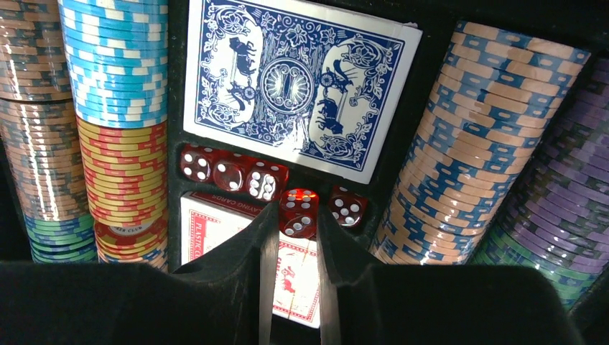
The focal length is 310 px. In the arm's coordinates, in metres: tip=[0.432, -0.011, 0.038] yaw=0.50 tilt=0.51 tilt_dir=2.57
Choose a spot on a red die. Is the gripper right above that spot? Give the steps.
Red die: at (299, 204)
Going straight down, the gripper lands at: (298, 210)
Offset right in the picture ≈ 0.002 m
Offset up in the picture ≈ 0.006 m
Picture right, in the arm's axes = (cos(yaw), sin(yaw)) = (cos(0.50), sin(0.50)) = (0.878, 0.479)
Picture up, in the arm's axes = (-sin(yaw), cos(yaw)) = (-0.479, 0.878)
Move = offset right * picture right + offset up * picture up = 0.002 * (0.878, 0.479) + 0.006 * (-0.479, 0.878) = (-0.001, 0.006) m
New position = tip + move = (0.432, -0.011) + (-0.001, 0.006) = (0.431, -0.005) m
Distance to move = sqrt((-0.001)^2 + 0.006^2) = 0.006 m
Lined up (within 0.02 m)? 0.006 < 0.02, so yes
